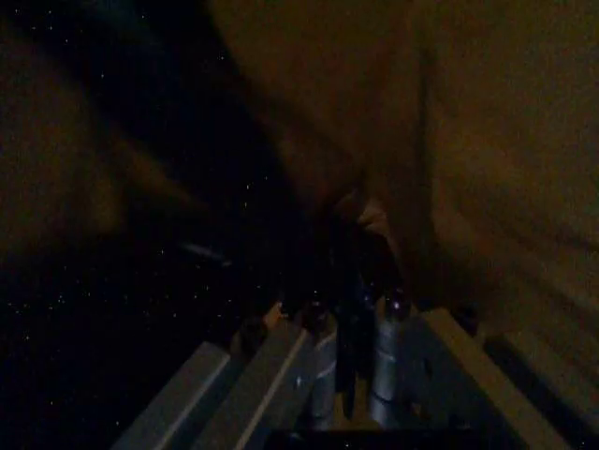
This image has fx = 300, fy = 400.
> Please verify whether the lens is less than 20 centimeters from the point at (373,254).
yes
